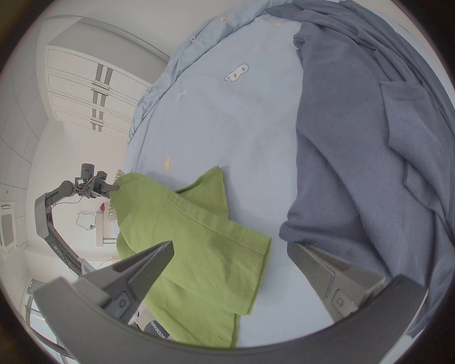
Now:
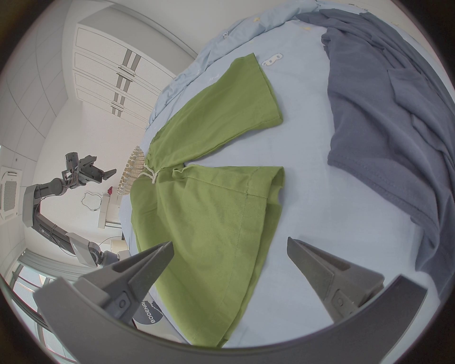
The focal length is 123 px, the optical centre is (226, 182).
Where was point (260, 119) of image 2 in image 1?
[218, 169]
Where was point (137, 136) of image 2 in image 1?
[121, 148]
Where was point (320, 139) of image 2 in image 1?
[280, 202]
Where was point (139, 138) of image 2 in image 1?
[123, 151]
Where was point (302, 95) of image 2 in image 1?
[265, 132]
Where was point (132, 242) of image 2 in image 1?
hidden
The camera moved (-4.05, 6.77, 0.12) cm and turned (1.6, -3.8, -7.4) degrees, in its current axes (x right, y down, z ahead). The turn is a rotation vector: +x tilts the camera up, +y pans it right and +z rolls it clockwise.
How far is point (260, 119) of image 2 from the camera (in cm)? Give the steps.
In image 1: (218, 169)
Lens distortion: too large to triangulate
Estimated depth ≈ 14.2 cm
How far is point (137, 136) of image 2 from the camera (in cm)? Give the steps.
In image 1: (121, 148)
Lens distortion: too large to triangulate
Estimated depth ≈ 207.7 cm
